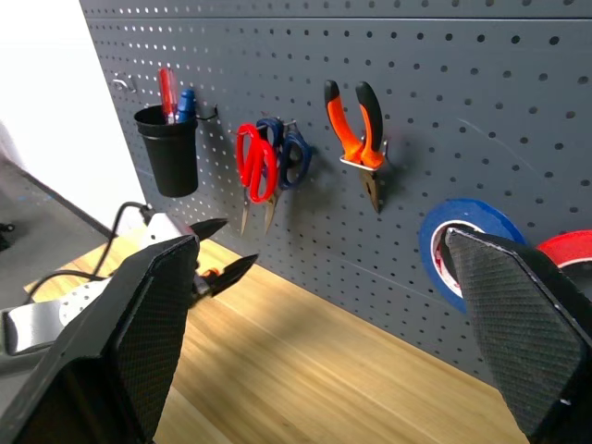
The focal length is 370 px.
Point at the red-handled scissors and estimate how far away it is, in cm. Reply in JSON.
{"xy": [260, 166], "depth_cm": 41.6}
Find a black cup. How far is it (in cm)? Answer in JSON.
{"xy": [169, 143], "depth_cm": 47.5}
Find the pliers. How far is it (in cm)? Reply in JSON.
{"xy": [363, 154], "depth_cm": 35.5}
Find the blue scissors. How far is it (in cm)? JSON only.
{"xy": [292, 161], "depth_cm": 44.4}
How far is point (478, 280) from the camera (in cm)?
8.9
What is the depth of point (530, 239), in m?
0.33
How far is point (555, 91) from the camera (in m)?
0.27
